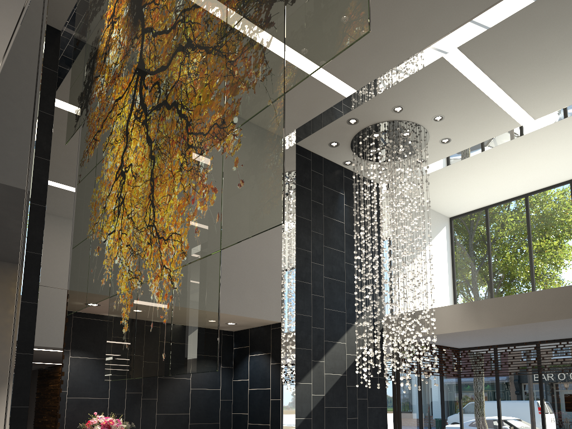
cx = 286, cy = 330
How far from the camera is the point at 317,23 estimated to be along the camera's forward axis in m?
1.89

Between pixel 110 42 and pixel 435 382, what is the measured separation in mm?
8583

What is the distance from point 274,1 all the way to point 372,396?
24.3ft

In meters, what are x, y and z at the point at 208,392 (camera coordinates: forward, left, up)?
(8.05, 1.30, -1.04)

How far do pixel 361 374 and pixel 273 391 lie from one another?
6.37 ft

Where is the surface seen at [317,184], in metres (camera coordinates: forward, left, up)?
(8.49, -0.55, 2.57)

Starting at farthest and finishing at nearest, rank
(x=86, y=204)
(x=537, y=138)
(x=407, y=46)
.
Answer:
(x=537, y=138), (x=407, y=46), (x=86, y=204)

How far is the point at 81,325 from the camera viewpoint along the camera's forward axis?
6.81 metres

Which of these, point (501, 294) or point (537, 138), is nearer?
point (537, 138)

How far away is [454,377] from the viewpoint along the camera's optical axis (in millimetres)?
10773

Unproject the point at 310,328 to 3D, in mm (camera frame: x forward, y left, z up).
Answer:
(7985, -412, 25)

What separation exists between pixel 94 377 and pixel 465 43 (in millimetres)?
6559

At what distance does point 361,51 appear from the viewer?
6.09 meters

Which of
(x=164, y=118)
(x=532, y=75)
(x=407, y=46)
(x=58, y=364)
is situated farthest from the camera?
(x=532, y=75)

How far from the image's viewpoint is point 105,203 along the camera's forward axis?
353 centimetres

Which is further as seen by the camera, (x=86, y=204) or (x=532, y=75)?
(x=532, y=75)

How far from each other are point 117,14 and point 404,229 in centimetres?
515

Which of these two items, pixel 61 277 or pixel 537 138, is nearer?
pixel 61 277

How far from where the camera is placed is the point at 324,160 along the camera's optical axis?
8.70 metres

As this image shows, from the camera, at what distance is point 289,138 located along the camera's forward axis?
8095mm

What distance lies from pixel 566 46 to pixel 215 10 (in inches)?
216

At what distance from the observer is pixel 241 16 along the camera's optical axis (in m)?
2.33

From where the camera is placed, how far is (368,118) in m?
7.50
